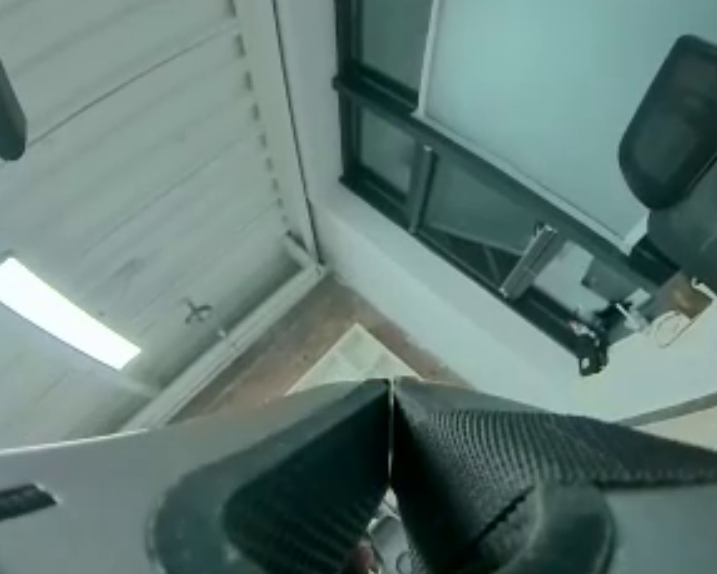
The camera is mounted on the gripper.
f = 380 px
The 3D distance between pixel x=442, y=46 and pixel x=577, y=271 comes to 1451 millimetres.
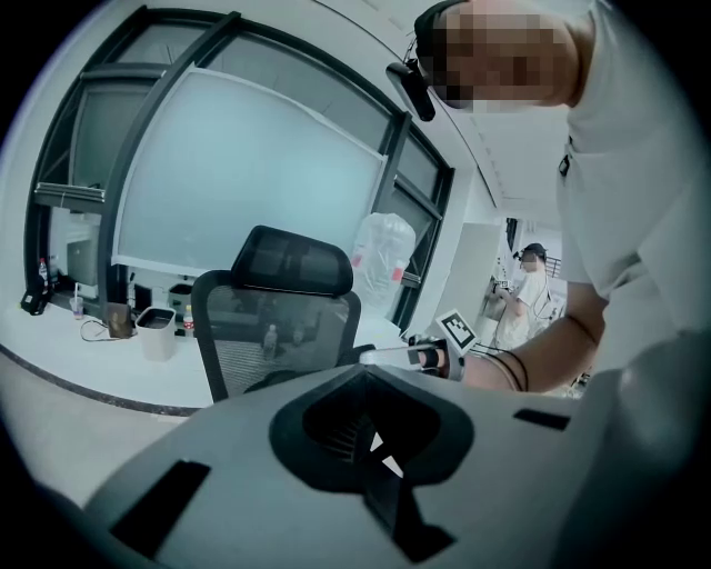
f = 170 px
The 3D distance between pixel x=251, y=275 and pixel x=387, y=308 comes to 590 millimetres.
